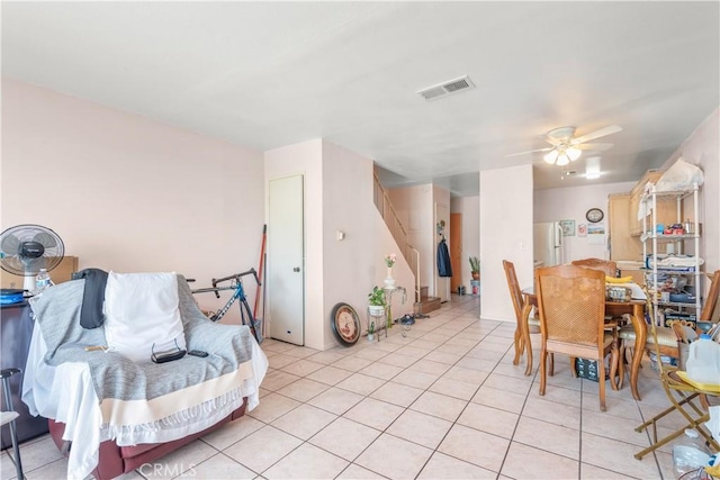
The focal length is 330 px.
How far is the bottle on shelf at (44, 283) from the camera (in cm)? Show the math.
Edges: (33, 292), (52, 280)
Real size ≈ 15.8 cm
Size in pixels = √((52 - 33)² + (292 - 280)²) = 22 px
Distance = focal length × real size / size in pixels = 330 × 15.8 / 22 = 237.0 cm
